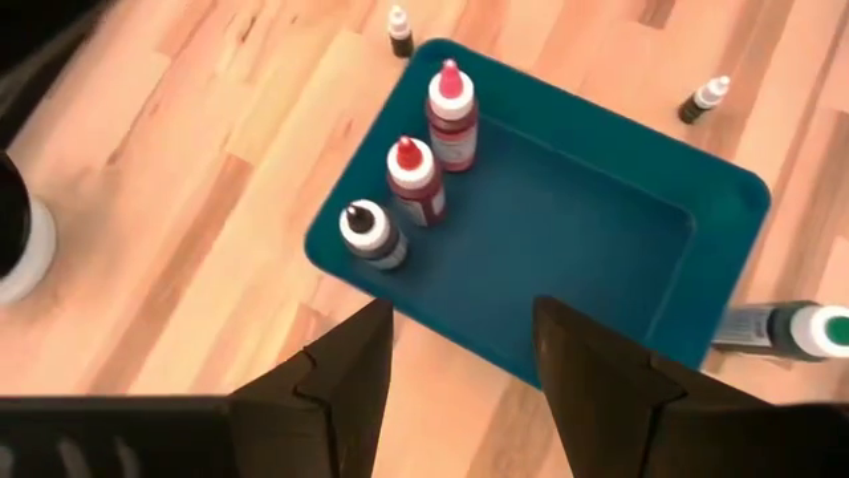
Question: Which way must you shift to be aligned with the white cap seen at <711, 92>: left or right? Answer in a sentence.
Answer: The white cap seen at <711, 92> lies to the gripper's right.

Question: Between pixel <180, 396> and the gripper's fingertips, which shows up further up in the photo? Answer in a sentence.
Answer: In the photo, the gripper's fingertips appear further up.

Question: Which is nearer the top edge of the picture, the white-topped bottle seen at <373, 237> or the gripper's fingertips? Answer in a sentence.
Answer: The white-topped bottle seen at <373, 237> is closer to the top edge than the gripper's fingertips.

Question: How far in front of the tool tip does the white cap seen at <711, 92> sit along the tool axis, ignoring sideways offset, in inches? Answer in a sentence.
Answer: To be level with the white cap seen at <711, 92>, the gripper must still advance 9.3 inches.

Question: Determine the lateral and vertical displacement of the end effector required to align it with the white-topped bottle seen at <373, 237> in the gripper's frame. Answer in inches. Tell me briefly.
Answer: It's 1.6 inches to the left and 1.0 inches down.

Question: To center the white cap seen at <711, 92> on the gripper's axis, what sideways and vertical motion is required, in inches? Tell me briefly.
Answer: It's 7.8 inches to the right and 2.1 inches up.

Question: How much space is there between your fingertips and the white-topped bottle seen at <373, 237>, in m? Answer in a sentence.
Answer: The Euclidean distance from the gripper fingertips to the white-topped bottle seen at <373, 237> is 0.146 metres.

